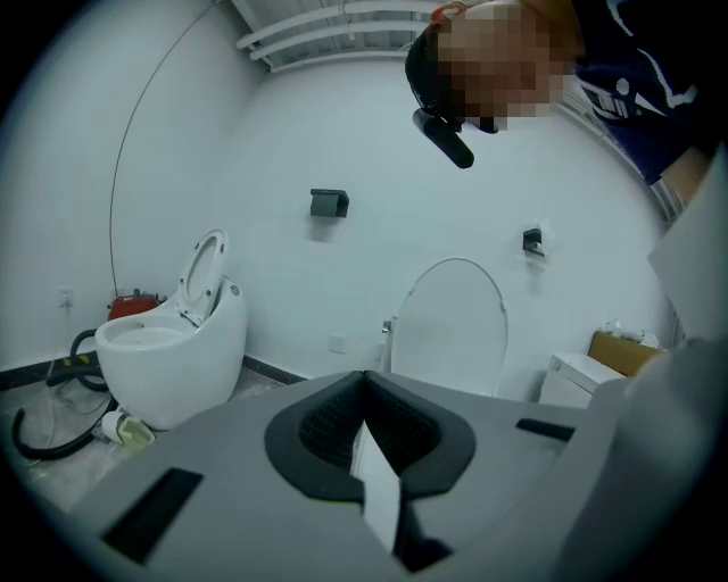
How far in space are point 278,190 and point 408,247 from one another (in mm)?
889

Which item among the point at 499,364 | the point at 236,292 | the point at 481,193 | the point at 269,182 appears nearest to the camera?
the point at 499,364

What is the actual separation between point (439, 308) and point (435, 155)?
0.903 meters

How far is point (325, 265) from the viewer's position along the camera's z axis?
0.915 meters

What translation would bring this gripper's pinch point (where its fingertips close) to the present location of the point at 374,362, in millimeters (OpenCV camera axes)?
(57, 346, 783)

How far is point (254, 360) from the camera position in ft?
3.296

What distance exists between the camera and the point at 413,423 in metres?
0.064

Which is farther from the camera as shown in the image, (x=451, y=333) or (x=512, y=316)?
(x=512, y=316)

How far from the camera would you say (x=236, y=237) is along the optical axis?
1008 millimetres

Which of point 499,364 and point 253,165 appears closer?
point 499,364

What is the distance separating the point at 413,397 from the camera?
7.4 cm

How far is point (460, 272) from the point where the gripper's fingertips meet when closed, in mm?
533

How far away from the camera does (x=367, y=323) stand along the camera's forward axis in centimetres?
89.0

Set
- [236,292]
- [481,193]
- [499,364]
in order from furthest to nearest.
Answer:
1. [481,193]
2. [236,292]
3. [499,364]

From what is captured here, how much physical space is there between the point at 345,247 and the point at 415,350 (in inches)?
24.66

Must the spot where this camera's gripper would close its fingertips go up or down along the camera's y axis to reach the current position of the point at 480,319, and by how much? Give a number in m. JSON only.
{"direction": "down", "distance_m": 0.046}

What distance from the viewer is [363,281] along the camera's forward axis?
2.910ft

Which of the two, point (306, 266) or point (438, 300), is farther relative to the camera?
point (306, 266)

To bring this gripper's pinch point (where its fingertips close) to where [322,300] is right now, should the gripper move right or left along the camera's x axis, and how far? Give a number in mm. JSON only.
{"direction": "left", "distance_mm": 229}

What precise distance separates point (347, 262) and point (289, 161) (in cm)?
80.6

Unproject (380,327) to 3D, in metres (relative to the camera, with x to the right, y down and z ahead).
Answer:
(0.092, 0.204, 0.882)

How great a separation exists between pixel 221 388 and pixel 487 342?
1.109m

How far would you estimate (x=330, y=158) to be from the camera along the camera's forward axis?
889 mm

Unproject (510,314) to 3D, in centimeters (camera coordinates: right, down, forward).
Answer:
(82.2, 14.1, 78.1)

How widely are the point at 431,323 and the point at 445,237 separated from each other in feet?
1.740

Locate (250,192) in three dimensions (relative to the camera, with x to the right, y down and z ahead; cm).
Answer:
(-78.0, -67.4, 98.0)

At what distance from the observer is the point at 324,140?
2.921 ft
